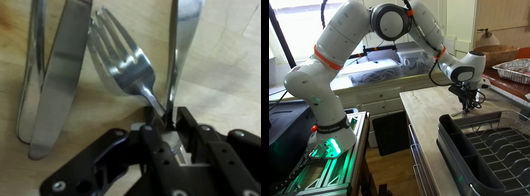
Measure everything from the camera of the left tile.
> i need the depth for the fork at column 135, row 74
a) 21 centimeters
b) 15 centimeters
b
> i need the depth for the surface at column 204, row 44
a) 15 centimeters
b) 8 centimeters
a
> i need the depth for the surface at column 57, row 93
a) 6 centimeters
b) 9 centimeters
c) 14 centimeters
c
